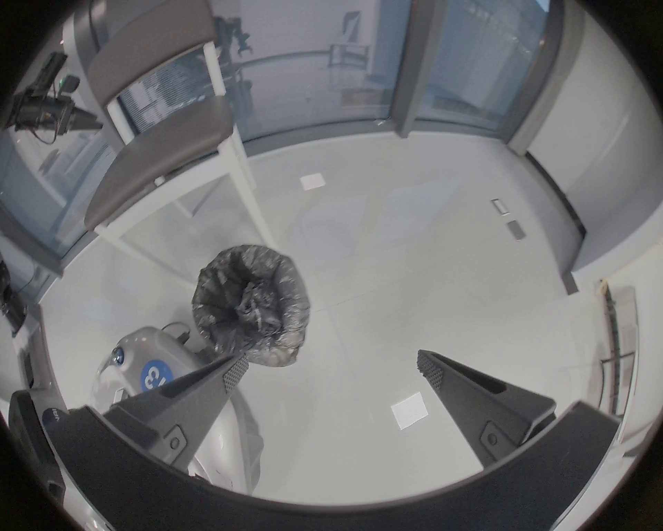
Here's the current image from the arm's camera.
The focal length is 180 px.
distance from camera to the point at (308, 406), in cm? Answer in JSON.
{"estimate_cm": 43.3}
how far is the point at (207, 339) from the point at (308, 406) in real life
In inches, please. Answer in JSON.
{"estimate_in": 13.7}
